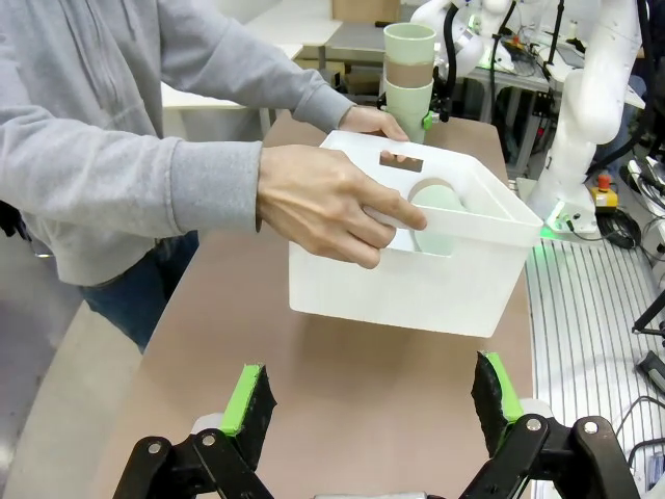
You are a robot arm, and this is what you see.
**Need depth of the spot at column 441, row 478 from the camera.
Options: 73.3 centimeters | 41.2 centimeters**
41.2 centimeters

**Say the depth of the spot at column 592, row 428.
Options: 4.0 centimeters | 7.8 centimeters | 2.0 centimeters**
7.8 centimeters

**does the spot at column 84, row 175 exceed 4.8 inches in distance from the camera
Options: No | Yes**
Yes

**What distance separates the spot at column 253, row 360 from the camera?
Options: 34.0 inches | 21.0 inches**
21.0 inches

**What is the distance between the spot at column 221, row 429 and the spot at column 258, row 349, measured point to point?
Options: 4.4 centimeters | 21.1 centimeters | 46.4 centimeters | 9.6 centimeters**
46.4 centimeters

